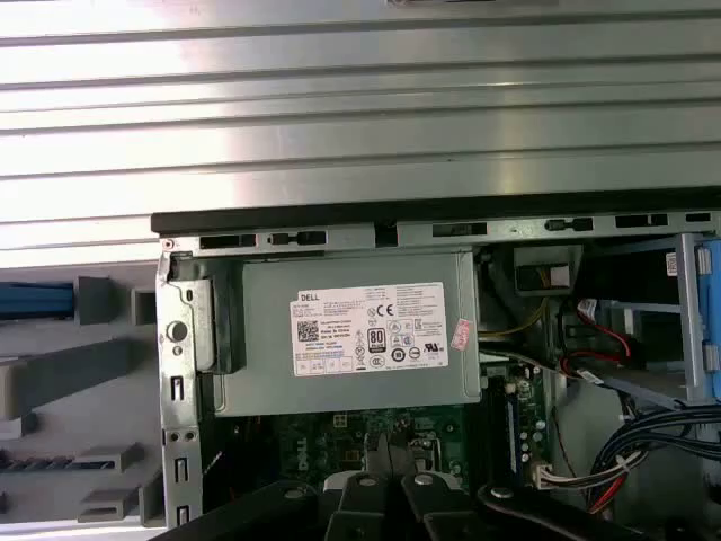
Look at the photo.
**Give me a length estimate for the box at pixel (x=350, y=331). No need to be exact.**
My estimate is 114 millimeters.

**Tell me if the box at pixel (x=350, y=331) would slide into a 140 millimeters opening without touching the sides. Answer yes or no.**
Yes

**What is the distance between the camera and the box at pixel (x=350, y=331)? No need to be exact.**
Close to 222 millimeters.

